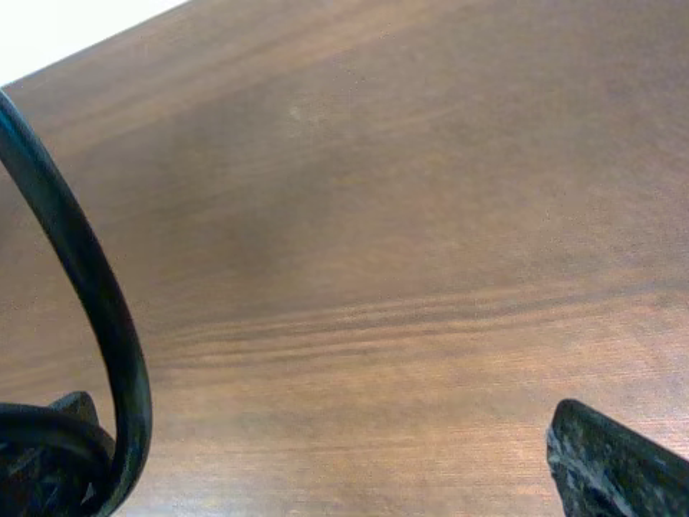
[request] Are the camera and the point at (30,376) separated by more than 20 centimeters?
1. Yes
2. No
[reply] 1.
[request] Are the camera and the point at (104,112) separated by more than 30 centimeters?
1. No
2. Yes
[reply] 2.
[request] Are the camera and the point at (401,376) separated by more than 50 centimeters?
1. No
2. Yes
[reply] 1.
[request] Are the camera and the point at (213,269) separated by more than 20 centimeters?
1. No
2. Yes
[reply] 2.
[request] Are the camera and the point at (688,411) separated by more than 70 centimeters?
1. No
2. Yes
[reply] 1.
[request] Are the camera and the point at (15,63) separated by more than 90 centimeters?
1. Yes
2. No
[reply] 2.
